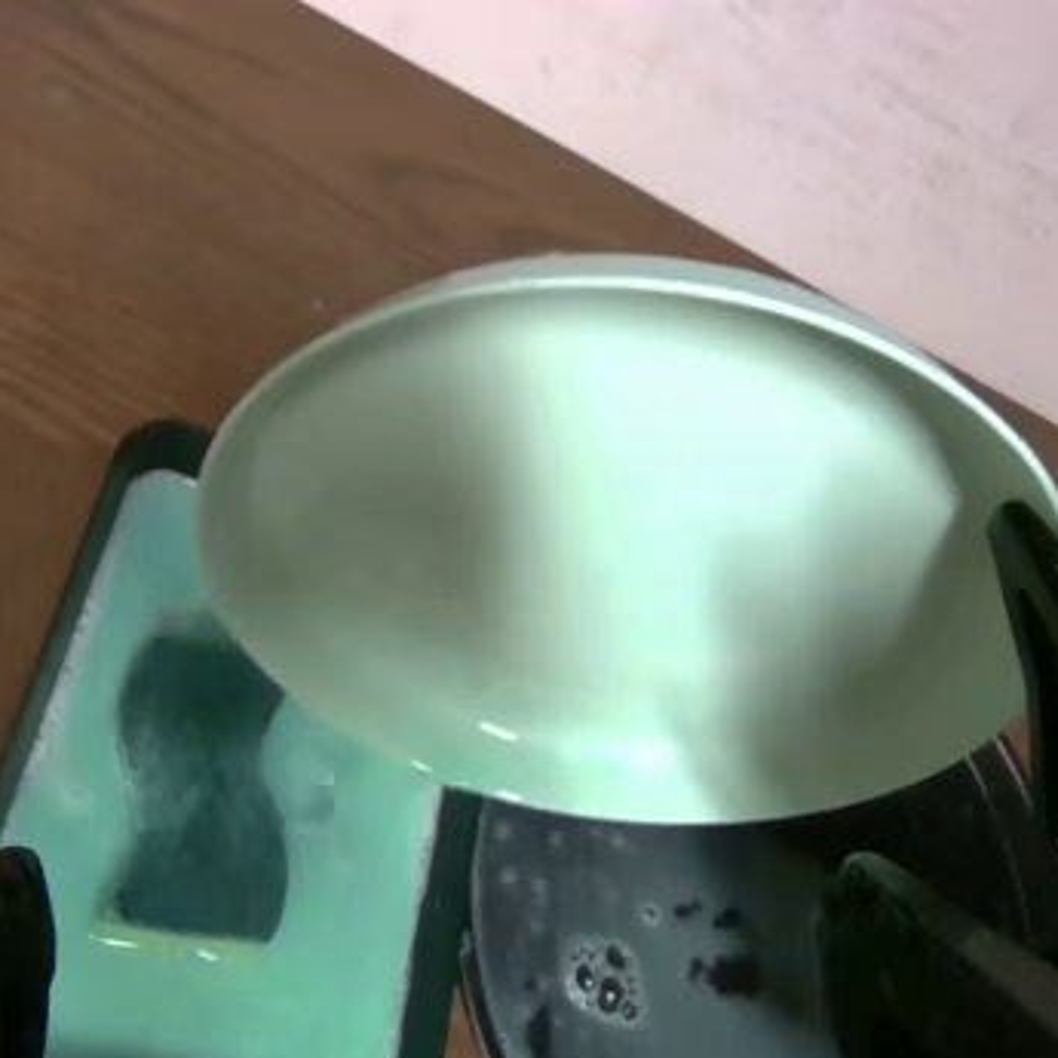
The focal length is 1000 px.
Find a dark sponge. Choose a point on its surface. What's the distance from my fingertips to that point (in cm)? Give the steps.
Where the fingertips would meet: at (431, 906), depth ≈ 9.5 cm
Dark sponge: at (203, 780), depth ≈ 41.2 cm
Forward = object depth − fingertip depth = 41.2 − 9.5 = 31.7 cm
Right of the fingertips ≈ -9.7 cm
Down from the fingertips ≈ 6.0 cm
Straight-line distance = √(forward² + right² + down²) = √(31.7² + (-9.7)² + 6.0²) = 33.7 cm
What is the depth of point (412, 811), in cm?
43.8
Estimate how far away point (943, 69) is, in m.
0.54
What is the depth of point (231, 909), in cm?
39.5
